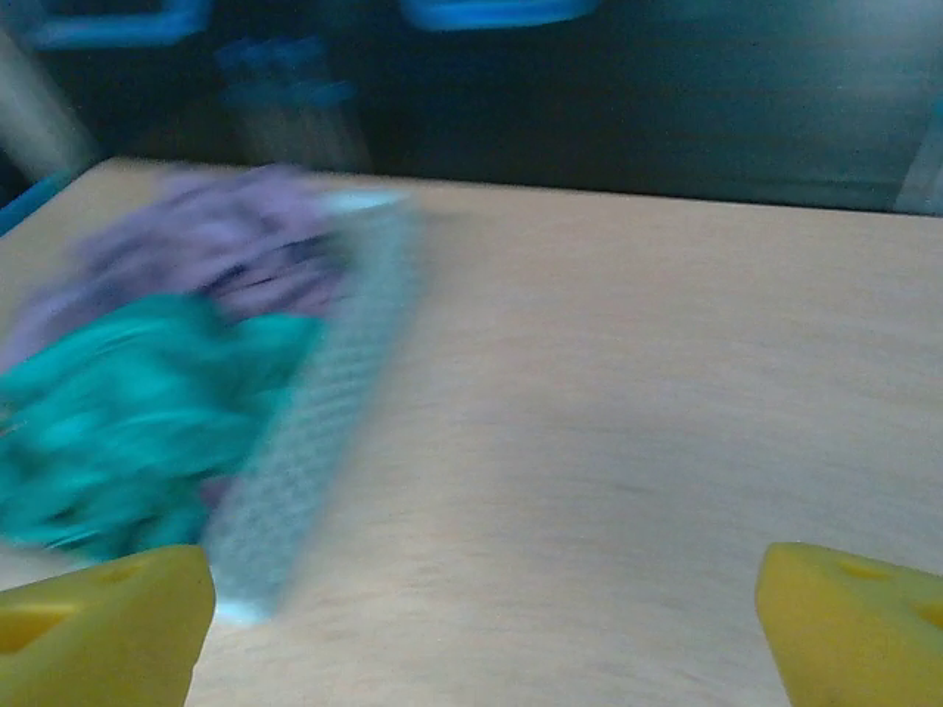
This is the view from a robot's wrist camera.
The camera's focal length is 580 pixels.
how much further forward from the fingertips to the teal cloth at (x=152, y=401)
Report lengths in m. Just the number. 0.184
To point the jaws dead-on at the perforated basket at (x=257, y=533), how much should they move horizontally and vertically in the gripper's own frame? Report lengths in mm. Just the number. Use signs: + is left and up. (+108, -129)
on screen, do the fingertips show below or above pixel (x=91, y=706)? above
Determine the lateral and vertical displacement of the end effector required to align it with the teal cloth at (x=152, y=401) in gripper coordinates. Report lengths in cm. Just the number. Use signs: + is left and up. (+16.6, -7.7)
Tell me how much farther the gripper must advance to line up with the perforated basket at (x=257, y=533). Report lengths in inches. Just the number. 5.7
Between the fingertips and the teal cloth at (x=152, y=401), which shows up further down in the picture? the fingertips
